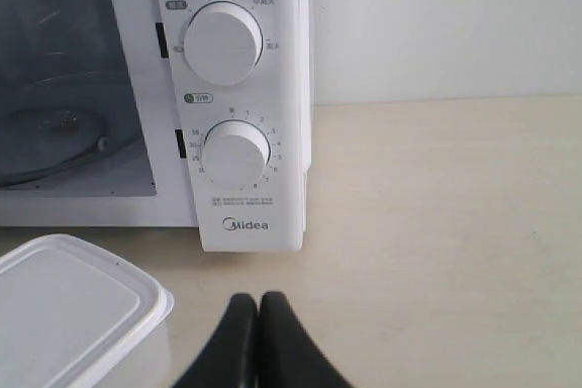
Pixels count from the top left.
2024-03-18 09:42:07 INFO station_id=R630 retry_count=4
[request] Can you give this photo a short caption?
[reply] Midea microwave on a countertop
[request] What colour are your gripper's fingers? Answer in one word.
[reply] Black
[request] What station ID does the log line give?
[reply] R630
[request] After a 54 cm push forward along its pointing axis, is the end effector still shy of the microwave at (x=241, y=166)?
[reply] no
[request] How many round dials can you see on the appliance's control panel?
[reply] There are two round dials.
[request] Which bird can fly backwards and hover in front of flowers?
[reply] A hummingbird
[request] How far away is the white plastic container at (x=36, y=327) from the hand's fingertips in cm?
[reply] 21.4
